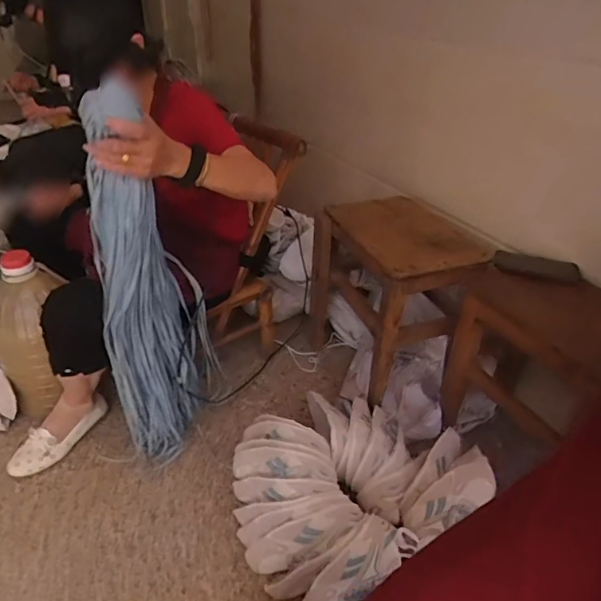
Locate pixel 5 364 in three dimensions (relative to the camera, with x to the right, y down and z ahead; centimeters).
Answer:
(-65.0, 14.2, 105.0)

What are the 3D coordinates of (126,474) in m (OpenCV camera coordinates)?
(-0.375, 0.375, 1.023)

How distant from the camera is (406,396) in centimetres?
114.5

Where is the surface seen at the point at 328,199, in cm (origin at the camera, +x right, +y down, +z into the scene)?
(8.6, -30.8, 145.3)

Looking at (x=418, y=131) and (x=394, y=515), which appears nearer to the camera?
(x=394, y=515)

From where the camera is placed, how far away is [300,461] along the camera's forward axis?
0.894 m

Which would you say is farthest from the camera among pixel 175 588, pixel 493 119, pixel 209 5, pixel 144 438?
pixel 209 5

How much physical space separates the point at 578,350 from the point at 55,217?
113.7cm

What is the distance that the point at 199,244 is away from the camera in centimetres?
107.5

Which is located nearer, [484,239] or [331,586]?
[331,586]

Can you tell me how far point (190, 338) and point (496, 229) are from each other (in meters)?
0.710

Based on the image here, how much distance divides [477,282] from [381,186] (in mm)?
572

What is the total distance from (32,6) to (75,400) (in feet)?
4.327

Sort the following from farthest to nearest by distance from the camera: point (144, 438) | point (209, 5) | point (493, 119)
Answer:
1. point (209, 5)
2. point (144, 438)
3. point (493, 119)

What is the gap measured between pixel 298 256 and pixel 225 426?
48.4 centimetres

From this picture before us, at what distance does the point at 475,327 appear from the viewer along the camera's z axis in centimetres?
92.0

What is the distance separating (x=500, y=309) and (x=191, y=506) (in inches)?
28.03

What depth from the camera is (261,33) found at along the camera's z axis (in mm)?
1998

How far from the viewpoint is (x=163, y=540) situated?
90.6cm

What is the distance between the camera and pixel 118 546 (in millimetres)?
897

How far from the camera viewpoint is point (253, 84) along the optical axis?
2.355 metres

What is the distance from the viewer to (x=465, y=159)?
1.004m

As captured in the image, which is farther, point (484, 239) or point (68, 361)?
point (484, 239)
